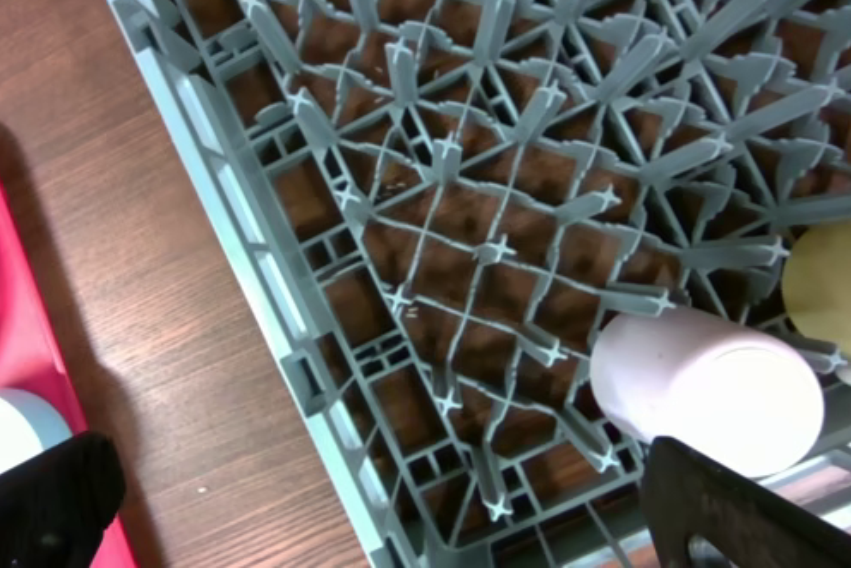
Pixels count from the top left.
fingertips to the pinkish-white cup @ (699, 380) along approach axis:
10 centimeters
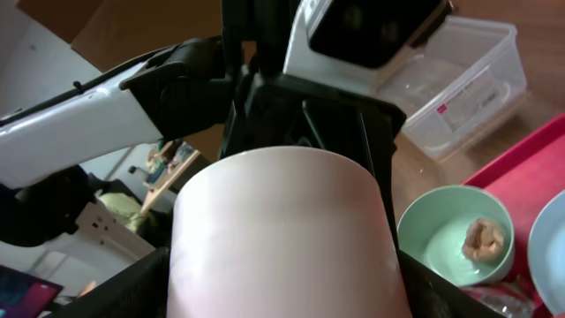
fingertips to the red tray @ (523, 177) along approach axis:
22 centimeters
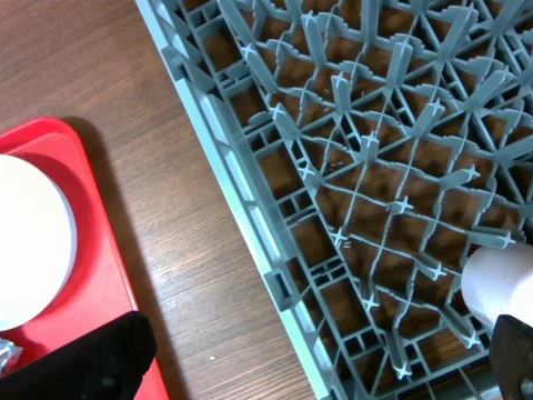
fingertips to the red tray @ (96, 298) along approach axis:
23 centimeters
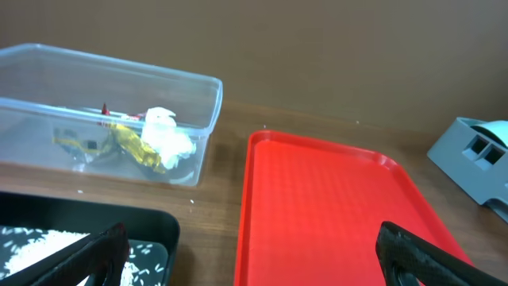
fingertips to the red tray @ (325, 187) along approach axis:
27 centimeters
